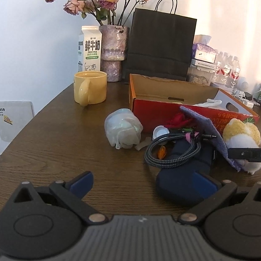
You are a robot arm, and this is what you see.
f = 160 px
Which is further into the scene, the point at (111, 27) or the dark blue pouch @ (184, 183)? The point at (111, 27)
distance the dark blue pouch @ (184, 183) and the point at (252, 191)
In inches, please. Approx. 4.8 in
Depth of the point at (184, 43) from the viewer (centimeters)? Approx. 53.4 cm
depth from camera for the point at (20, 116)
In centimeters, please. Approx. 85.0 cm
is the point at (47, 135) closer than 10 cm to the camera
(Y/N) N
